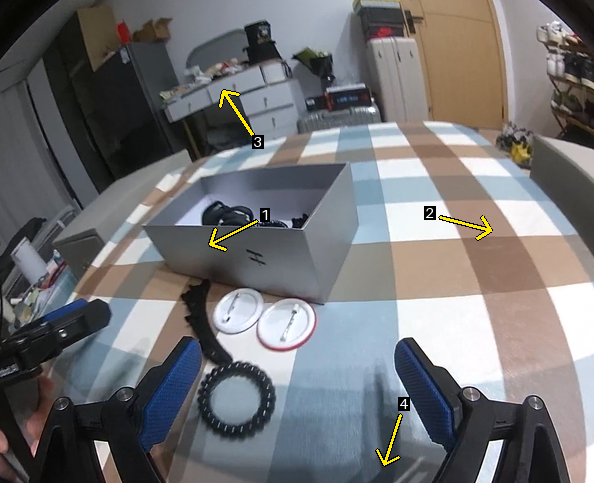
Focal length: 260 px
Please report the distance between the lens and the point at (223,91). 1456 mm.
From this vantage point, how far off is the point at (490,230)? 186 mm.
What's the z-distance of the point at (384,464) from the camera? 83 mm.
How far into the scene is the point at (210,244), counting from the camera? 187 mm.
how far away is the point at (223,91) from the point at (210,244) 1675 mm.
